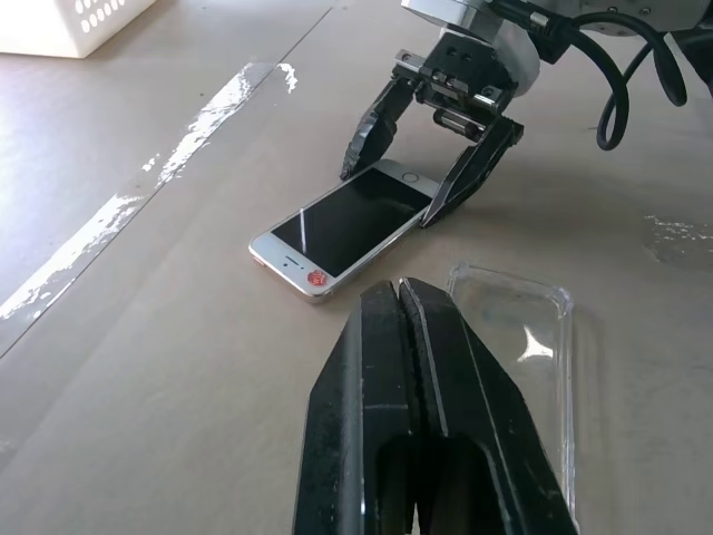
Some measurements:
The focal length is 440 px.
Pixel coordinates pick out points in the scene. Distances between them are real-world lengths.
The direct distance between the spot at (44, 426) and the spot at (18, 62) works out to 34.7 centimeters.
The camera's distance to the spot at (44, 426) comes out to 17.0 centimeters.
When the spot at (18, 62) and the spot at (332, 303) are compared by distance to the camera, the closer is the spot at (332, 303).
